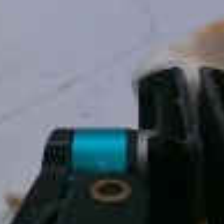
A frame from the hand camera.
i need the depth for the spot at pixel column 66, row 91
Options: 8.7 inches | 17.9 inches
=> 8.7 inches
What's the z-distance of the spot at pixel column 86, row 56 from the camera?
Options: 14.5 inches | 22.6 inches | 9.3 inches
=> 9.3 inches
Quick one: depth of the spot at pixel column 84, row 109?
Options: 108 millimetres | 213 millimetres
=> 213 millimetres
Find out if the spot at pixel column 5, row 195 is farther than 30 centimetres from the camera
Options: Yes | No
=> No
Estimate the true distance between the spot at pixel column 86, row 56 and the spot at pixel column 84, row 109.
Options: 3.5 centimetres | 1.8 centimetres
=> 3.5 centimetres
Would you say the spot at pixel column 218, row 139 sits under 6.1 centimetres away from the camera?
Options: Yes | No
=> No
